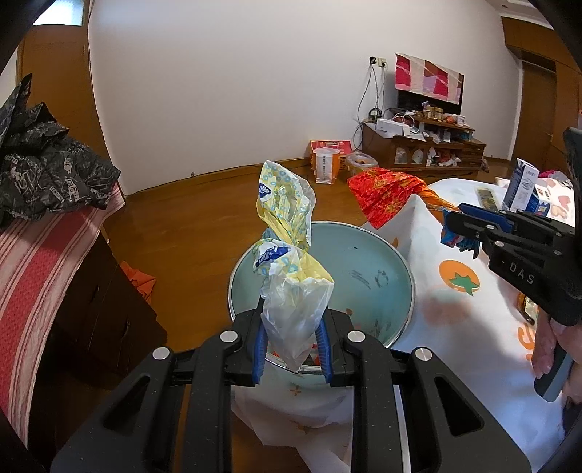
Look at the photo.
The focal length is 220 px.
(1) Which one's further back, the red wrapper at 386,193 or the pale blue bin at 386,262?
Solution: pale blue bin
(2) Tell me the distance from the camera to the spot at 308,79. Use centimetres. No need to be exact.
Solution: 150
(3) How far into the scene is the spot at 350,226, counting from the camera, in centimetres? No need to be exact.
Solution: 32
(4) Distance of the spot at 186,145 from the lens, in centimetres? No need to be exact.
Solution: 168
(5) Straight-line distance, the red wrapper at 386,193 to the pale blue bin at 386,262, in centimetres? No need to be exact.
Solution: 12
